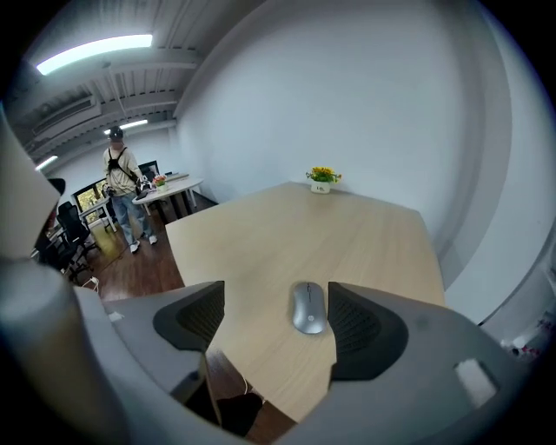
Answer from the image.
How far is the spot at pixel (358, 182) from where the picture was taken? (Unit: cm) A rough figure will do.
Approx. 76 centimeters.
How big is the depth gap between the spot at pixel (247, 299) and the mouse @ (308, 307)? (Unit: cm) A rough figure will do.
Approx. 4 centimeters.
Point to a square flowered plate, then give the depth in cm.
No square flowered plate visible.
